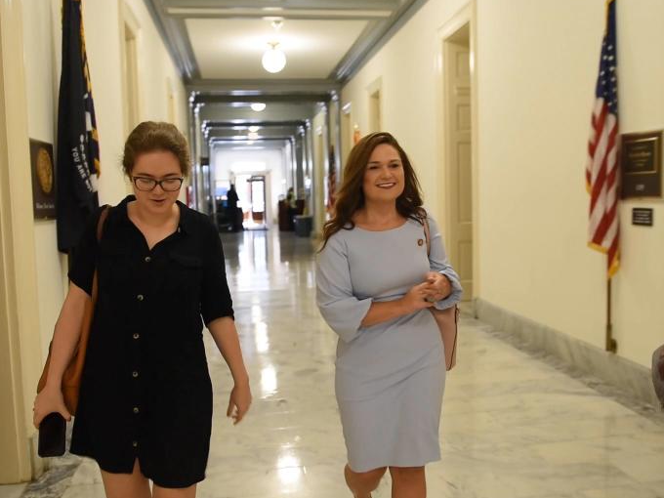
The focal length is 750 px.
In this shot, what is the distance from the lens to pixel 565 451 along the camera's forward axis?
12.8ft

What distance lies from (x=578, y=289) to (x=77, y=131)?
3675 millimetres

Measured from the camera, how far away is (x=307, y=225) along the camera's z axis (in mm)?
22985

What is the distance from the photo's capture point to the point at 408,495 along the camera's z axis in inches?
99.0

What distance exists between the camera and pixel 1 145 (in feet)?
11.5

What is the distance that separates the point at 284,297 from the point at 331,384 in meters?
4.36

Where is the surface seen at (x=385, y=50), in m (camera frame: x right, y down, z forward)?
(0.86, -3.19, 12.09)

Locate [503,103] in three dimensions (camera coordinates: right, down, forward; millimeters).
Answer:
(1601, -1363, 7003)

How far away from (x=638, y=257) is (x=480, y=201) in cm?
300

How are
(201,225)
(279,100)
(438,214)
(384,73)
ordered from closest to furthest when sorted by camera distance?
(201,225)
(438,214)
(384,73)
(279,100)

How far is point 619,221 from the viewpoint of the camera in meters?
5.01

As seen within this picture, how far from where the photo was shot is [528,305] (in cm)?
656

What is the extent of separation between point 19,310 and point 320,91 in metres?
14.2

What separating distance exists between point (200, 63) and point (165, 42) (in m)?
3.03

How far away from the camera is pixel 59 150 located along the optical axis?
4318 mm

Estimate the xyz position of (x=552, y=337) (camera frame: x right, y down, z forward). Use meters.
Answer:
(1.78, 0.71, 6.05)

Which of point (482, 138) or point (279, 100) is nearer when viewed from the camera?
point (482, 138)

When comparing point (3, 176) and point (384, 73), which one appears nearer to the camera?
point (3, 176)

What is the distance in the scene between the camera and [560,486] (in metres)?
3.44

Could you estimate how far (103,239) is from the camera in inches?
84.0

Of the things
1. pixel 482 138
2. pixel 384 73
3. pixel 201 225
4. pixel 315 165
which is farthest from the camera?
pixel 315 165

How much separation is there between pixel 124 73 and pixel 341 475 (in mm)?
5109

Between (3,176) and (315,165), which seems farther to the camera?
(315,165)
